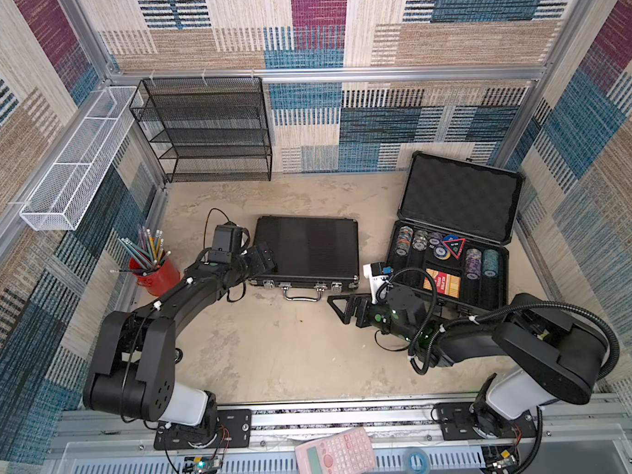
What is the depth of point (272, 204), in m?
1.158
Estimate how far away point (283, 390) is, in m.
0.798
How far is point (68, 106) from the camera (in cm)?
81.2
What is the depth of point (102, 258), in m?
0.928
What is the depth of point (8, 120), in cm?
64.9
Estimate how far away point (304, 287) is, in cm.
94.4
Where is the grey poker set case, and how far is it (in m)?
(453, 229), 1.012 m
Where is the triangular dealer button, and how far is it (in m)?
(455, 246), 1.000 m
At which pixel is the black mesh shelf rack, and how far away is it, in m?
(199, 129), 1.116 m
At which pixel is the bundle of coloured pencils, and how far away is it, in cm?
(148, 252), 89.9 cm
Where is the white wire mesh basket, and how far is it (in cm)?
(62, 199), 71.7 cm
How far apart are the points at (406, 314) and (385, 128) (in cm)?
65.2
